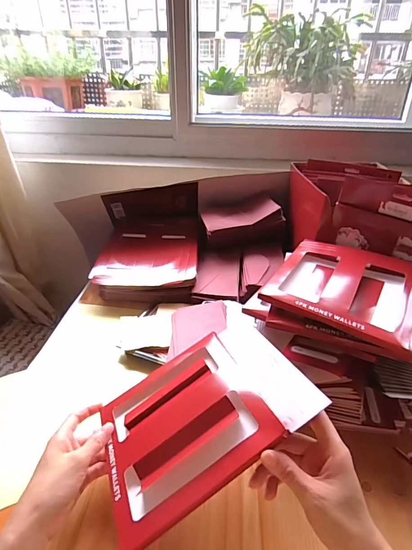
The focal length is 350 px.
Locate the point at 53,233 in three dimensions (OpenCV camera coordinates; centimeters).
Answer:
(-46.5, -12.7, 106.7)

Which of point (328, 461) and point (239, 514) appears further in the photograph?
point (239, 514)

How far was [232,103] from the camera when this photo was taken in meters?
1.229

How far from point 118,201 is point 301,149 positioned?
1.577 ft

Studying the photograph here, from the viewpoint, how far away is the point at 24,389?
571 mm

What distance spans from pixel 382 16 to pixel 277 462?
1498 millimetres

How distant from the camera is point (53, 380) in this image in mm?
592

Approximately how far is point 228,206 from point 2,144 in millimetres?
567

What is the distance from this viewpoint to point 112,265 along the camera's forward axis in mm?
777

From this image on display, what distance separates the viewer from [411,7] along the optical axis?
1172 millimetres

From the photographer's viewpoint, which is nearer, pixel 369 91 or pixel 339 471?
pixel 339 471

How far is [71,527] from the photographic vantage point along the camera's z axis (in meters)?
0.403

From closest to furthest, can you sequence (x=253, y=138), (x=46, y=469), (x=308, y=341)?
1. (x=46, y=469)
2. (x=308, y=341)
3. (x=253, y=138)

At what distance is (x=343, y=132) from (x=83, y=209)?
2.182 ft

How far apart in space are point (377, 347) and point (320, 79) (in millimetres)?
958

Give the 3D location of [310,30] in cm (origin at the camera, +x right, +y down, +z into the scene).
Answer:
(30.6, -71.3, 102.4)

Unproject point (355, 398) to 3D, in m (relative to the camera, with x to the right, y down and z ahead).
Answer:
(0.197, 0.162, 0.461)

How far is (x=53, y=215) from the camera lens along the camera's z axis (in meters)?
1.032

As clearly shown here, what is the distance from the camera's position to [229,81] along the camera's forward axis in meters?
1.252

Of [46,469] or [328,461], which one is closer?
[328,461]

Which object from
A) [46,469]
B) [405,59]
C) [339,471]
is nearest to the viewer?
[339,471]

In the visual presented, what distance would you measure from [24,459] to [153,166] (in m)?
0.717

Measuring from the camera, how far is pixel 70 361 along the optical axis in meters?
0.626
